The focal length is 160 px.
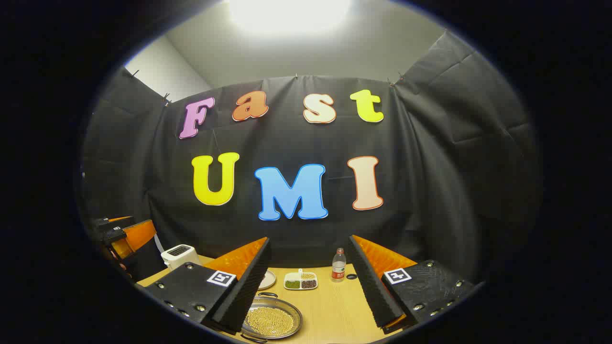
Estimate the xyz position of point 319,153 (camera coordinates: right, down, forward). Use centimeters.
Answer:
(5.9, -12.6, 73.7)

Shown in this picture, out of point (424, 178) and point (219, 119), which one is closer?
point (424, 178)

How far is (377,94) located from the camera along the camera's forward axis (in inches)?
30.93

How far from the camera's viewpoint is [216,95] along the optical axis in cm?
76.0

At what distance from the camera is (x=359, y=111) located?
766 mm

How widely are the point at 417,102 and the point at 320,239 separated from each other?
1.030 m

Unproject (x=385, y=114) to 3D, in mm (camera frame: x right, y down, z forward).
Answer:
(471, -415, 764)

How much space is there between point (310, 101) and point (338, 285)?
42.75 inches

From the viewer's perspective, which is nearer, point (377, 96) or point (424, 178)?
point (424, 178)

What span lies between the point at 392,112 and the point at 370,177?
1.628 feet

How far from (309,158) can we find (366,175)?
0.297 metres

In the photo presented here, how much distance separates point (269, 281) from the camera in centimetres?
55.6

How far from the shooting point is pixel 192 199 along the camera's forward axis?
685 millimetres

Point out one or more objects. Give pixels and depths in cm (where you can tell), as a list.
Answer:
- table (334, 306)
- tray (300, 281): 56.4 cm
- pot (271, 319)

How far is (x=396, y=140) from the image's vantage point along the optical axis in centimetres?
73.8

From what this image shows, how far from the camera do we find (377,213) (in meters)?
0.706

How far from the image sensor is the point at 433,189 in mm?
567
